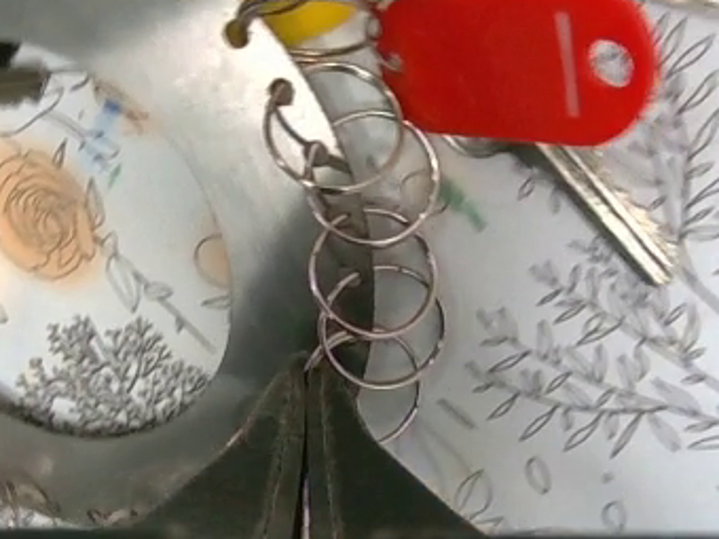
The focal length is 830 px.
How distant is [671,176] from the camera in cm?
13.1

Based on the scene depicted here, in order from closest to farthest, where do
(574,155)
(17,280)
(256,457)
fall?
1. (256,457)
2. (574,155)
3. (17,280)

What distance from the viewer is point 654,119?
0.423ft

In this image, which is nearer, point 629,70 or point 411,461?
point 629,70

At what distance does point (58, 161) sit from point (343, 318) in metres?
0.07

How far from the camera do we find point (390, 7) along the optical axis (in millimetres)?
128

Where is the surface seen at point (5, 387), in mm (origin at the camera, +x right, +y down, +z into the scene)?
(-82, 27, 188)

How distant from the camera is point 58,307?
17.5cm

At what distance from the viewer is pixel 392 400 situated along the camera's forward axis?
15.9cm

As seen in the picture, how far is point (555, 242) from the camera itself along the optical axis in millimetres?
140

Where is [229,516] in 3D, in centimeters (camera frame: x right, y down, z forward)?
(-1.3, 2.4, 8.1)

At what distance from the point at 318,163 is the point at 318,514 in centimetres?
7.4

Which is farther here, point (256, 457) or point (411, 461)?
point (411, 461)

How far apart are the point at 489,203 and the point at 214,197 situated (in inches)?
1.95

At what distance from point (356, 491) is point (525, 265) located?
0.214 ft

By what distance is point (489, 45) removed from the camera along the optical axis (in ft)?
0.39

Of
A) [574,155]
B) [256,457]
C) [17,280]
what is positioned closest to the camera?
[256,457]

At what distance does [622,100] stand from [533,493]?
79 mm

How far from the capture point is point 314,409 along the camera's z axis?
4.76 inches

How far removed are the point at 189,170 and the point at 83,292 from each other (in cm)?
3.9

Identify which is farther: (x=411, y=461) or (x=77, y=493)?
(x=77, y=493)

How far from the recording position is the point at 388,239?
0.15 metres

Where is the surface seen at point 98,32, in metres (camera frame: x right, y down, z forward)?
(-0.047, -0.042, 0.146)
